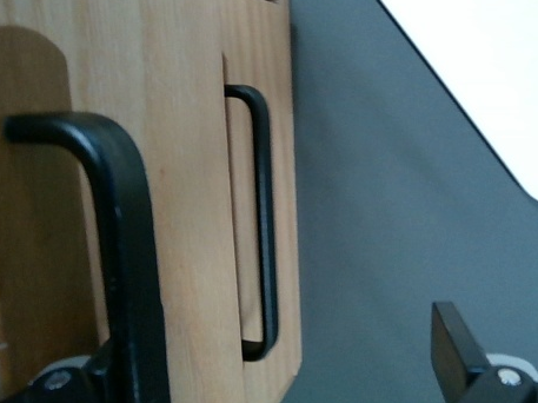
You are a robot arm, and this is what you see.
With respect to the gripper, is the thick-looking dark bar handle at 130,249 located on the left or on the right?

Left.

